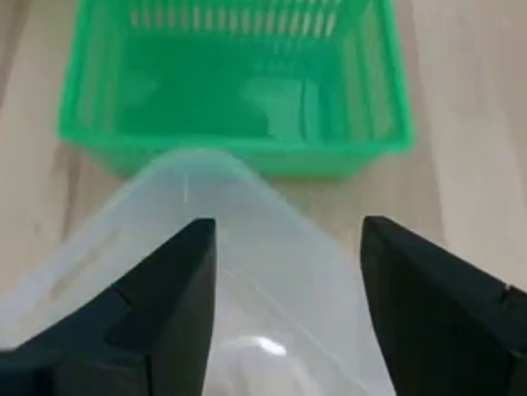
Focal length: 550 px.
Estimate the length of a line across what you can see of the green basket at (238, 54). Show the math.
Physical size ≈ 14.8 cm
Opposite edges: (71, 58), (401, 67)
Size in pixels = sqrt((401 - 71)^2 + (67 - 58)^2) = 330 px
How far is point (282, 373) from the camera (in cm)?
23.9
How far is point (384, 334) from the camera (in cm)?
9.3
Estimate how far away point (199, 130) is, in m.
0.291
